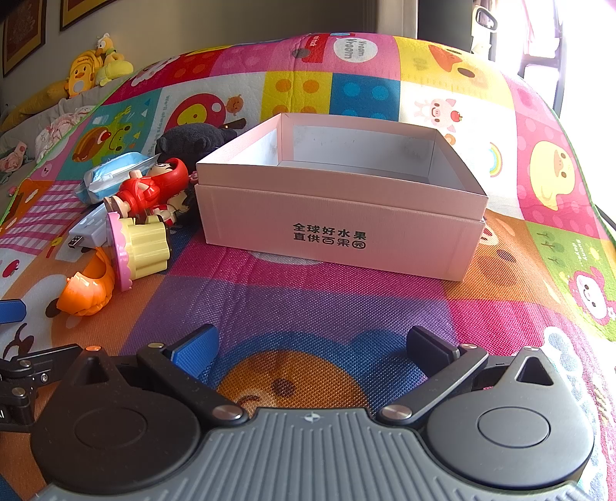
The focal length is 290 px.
What's the distance from my viewpoint to the pink-lidded yellow cup near column 141, row 245? Answer in a sentence.
The distance between the camera and the pink-lidded yellow cup near column 141, row 245 comes out to 6.6 in.
The orange toy near column 89, row 289 or the red doll near column 154, row 189, farther from camera? Answer in a sentence.
In terms of distance to the camera, between the orange toy near column 89, row 289 and the red doll near column 154, row 189 the larger belongs to the red doll.
Figure out whether the spot at pixel column 128, row 52 or the empty pink box near column 339, row 227 is nearer the camera. Answer in a sentence.
Between the empty pink box near column 339, row 227 and the spot at pixel column 128, row 52, the one that comes first in depth is the empty pink box near column 339, row 227.
Give me the range from the camera to the spot at pixel column 270, row 43. Answer in a sentence.
As far as I can tell, the spot at pixel column 270, row 43 is 15.3 in from the camera.
How far does the camera sit from the spot at pixel column 109, row 58? Answer in a sentence.
In camera coordinates, the spot at pixel column 109, row 58 has a depth of 35.2 in.
Does the spot at pixel column 106, row 248 lie farther from the camera than the spot at pixel column 422, row 179? Reply YES or NO.
NO
Depth comparison between the spot at pixel column 121, row 271 and the spot at pixel column 148, row 181: which is farther? Answer in a sentence.
Of the spot at pixel column 121, row 271 and the spot at pixel column 148, row 181, the one sitting further away is the spot at pixel column 148, row 181.
